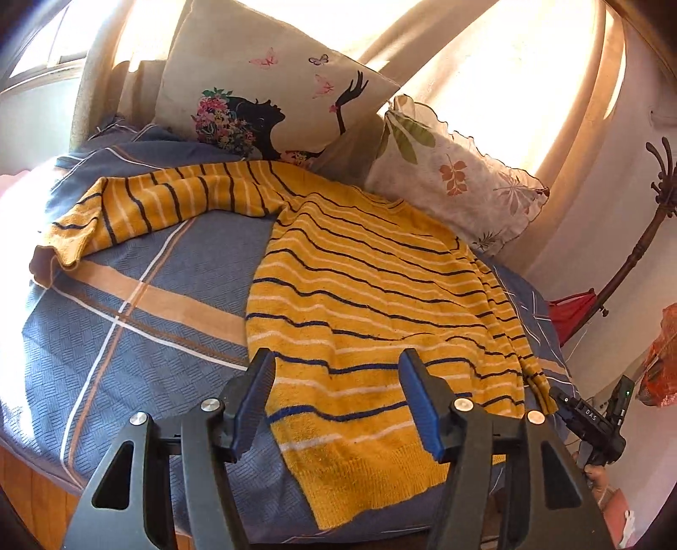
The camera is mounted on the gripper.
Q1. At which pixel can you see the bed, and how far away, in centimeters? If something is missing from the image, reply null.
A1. x=127, y=346, 14 centimeters

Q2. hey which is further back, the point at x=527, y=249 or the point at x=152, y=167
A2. point at x=527, y=249

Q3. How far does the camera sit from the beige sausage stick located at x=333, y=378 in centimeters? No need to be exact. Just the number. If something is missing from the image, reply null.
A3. null

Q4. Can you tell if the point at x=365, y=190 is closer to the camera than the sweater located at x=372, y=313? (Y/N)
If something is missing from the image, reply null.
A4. N

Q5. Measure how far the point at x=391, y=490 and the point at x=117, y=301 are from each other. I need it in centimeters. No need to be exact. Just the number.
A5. 24

